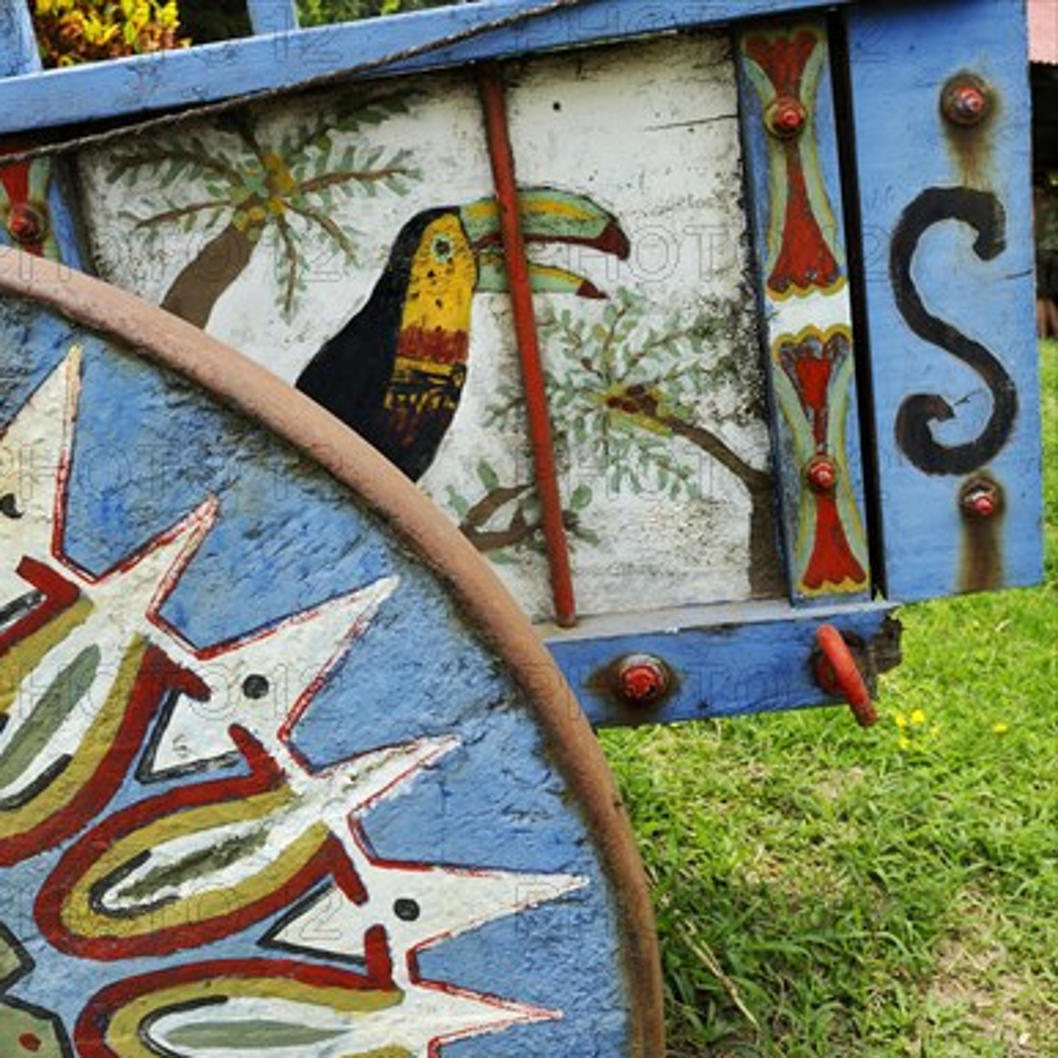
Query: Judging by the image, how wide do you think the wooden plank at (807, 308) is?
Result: 0.2ft
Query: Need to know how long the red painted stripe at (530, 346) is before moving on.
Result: 1.4ft
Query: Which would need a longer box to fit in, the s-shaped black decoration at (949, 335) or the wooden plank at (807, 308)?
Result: The wooden plank
